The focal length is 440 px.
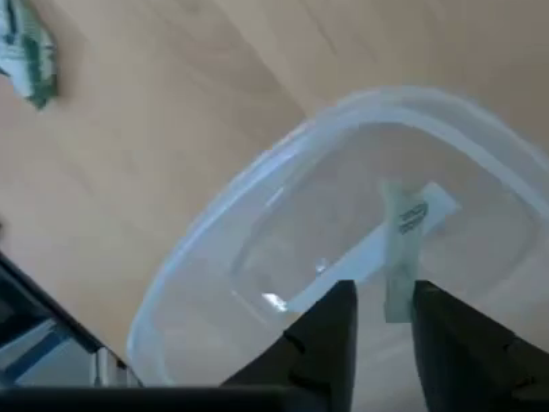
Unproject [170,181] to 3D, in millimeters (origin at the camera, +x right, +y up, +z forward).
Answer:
(-39, 9, 175)

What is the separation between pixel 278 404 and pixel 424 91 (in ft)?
0.347

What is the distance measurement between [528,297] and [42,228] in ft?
0.697

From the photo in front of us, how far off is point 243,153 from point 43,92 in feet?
0.260

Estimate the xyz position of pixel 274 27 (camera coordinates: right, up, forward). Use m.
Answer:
(0.000, 0.051, 0.129)

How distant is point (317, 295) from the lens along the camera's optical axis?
0.173 metres

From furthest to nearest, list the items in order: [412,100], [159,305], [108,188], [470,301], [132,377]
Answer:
[132,377], [159,305], [108,188], [470,301], [412,100]

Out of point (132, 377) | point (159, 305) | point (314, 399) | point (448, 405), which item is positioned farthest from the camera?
point (132, 377)

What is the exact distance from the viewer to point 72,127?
18.2cm

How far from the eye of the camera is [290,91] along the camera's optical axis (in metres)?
0.136

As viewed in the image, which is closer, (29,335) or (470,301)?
(470,301)

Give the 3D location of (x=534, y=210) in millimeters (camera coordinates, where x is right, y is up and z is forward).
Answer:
(78, -1, 121)

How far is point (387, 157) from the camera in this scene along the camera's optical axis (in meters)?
0.133

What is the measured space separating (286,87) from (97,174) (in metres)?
0.094

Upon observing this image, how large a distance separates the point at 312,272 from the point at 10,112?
0.136m

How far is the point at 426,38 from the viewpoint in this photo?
113 millimetres

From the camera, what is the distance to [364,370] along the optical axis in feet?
0.603

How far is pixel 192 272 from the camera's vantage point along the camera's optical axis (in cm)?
19.6

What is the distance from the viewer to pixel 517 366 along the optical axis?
0.059m

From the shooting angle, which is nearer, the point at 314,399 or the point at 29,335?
the point at 314,399

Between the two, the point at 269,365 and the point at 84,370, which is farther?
the point at 84,370

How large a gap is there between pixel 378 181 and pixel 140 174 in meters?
0.094

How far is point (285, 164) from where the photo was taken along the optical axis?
15.0 cm
